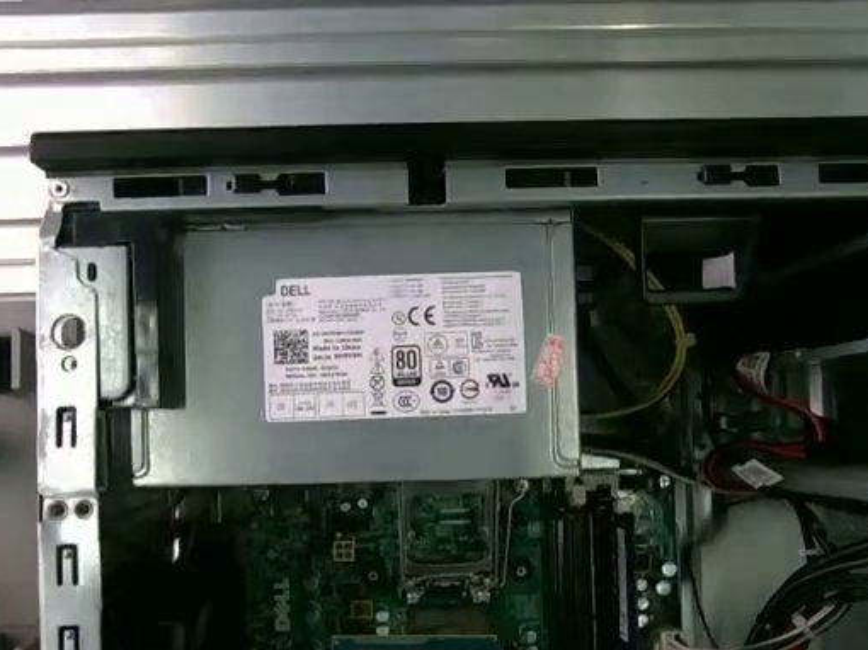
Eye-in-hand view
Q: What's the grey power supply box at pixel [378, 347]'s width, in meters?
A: 0.08 meters
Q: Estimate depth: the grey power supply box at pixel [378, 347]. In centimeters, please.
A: 20 centimeters
